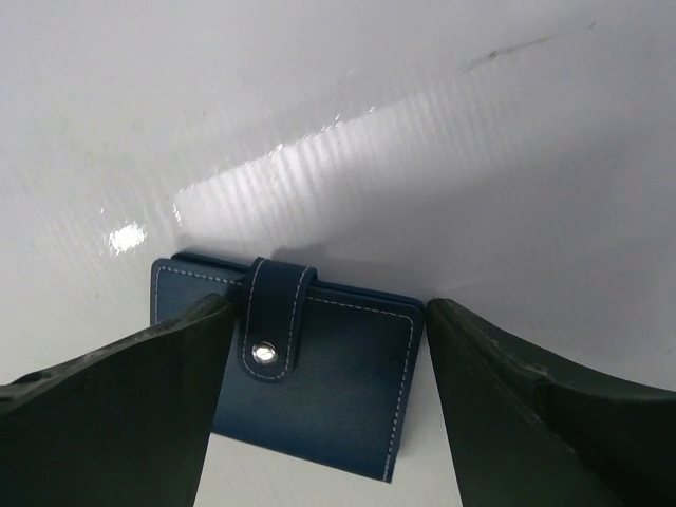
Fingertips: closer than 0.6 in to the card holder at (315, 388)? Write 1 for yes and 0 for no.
0
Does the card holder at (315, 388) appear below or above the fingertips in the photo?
below
